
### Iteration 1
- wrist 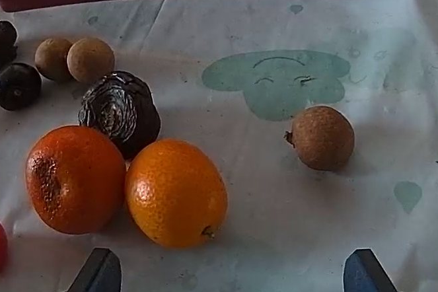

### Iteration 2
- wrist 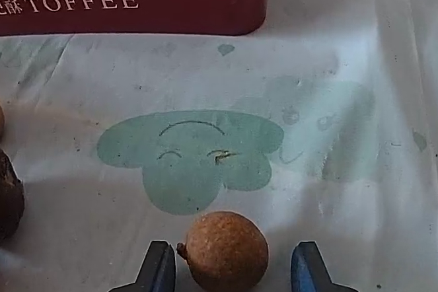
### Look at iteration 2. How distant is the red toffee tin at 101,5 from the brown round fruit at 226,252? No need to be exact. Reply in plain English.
It comes to 13 centimeters.

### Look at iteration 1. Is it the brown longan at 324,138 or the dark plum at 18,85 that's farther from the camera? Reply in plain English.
The dark plum is further away.

